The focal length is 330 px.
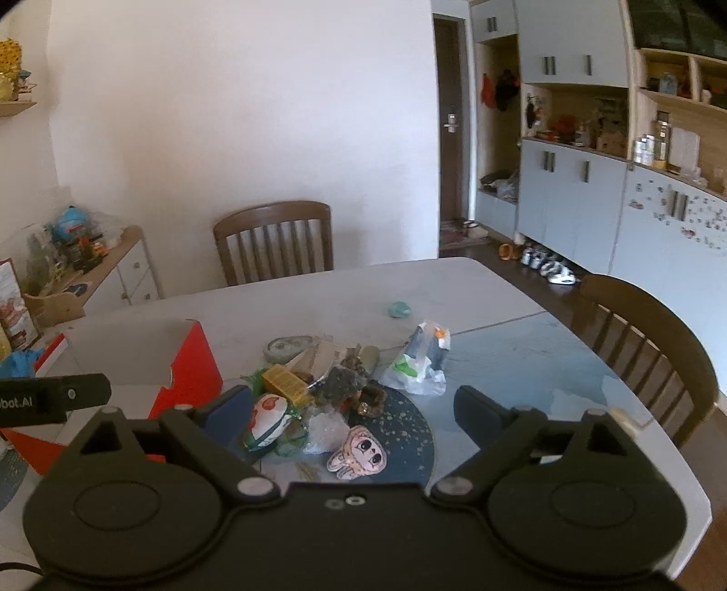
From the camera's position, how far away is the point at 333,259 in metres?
1.309

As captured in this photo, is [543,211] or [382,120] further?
[543,211]

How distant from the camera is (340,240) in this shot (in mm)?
1282

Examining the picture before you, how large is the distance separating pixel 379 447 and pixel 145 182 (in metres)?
1.137

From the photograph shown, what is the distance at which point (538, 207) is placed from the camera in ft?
6.073

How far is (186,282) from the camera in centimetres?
116.3

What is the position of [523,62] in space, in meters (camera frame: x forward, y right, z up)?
(1.589, 1.126, 1.641)

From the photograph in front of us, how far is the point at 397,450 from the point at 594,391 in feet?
0.911

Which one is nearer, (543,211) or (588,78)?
(588,78)

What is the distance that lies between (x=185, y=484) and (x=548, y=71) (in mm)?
2406

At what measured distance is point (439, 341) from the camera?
1.315 feet

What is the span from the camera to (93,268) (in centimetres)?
76.5

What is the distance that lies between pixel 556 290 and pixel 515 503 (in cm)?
221.9

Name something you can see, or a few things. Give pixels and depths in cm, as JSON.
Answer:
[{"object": "plastic bag", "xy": [418, 364], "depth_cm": 36.6}, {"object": "yellow box", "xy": [286, 384], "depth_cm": 35.7}, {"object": "pink cartoon sticker", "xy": [361, 457], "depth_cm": 29.4}, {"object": "grey oval case", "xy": [291, 346], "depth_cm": 44.2}]

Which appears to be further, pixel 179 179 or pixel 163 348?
pixel 179 179

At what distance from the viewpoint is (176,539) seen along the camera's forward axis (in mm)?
38

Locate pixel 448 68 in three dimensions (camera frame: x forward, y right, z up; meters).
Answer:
(2.235, 0.791, 2.024)

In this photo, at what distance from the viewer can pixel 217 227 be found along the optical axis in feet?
3.347
